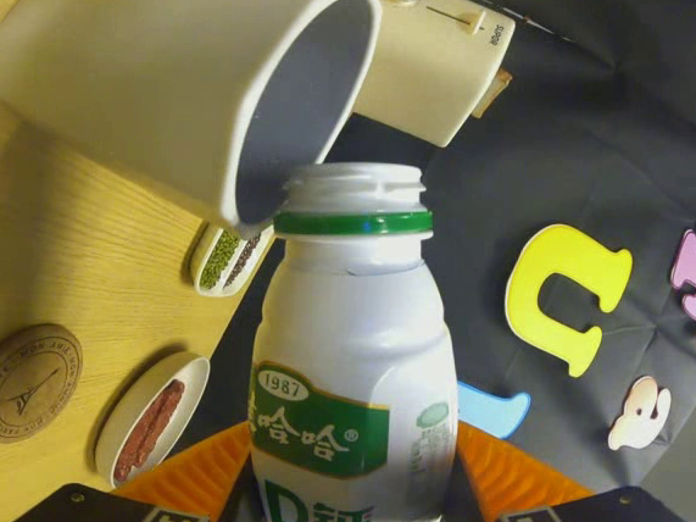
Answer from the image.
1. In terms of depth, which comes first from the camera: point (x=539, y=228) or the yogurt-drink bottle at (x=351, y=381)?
yogurt-drink bottle at (x=351, y=381)
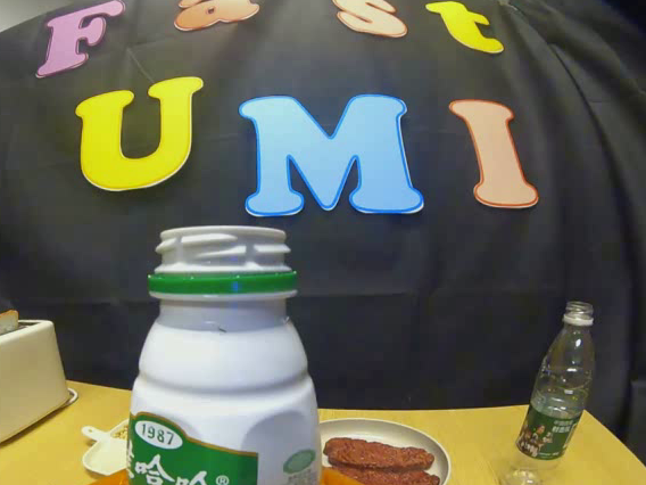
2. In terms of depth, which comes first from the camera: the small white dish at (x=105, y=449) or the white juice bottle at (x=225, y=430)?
white juice bottle
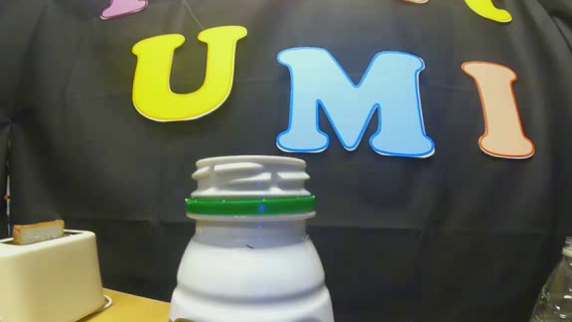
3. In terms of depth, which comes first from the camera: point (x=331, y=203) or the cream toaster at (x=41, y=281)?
cream toaster at (x=41, y=281)
